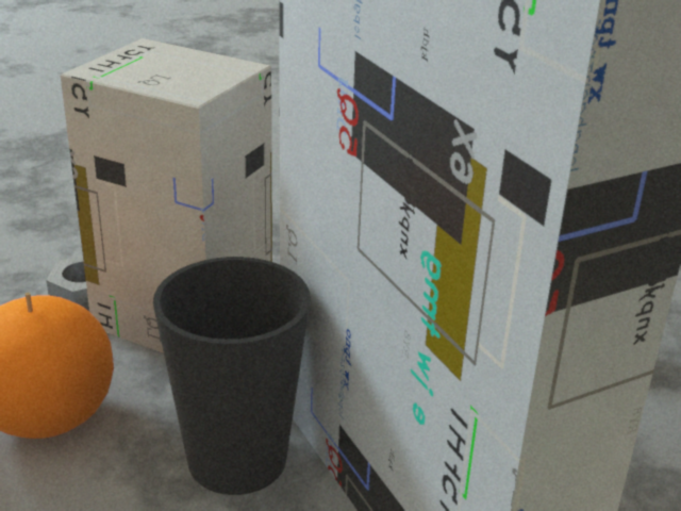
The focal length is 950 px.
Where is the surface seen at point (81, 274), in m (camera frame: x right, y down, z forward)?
(-0.163, 0.012, 0.598)

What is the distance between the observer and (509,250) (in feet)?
0.951

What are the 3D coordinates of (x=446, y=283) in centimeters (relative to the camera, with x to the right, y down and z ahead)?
(3.7, 1.0, 32.8)

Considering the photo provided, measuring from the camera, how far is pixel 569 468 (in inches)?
12.87

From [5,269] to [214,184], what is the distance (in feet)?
0.688

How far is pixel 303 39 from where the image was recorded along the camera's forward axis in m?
0.390

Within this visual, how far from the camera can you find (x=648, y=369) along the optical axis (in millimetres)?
320

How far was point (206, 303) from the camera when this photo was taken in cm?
45.8

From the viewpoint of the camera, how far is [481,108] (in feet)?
0.941

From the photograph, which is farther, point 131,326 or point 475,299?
point 131,326

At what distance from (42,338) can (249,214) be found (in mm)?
135

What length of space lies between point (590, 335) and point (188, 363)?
0.602ft

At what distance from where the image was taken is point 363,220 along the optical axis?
37.6 centimetres

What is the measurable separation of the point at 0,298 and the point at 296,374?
9.83 inches

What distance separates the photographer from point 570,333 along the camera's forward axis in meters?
0.291

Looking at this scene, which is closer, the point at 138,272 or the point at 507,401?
the point at 507,401

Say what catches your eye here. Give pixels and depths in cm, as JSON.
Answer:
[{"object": "box", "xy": [165, 171], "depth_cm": 48.3}, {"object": "cup", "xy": [233, 376], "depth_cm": 40.7}]

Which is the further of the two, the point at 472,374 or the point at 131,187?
the point at 131,187
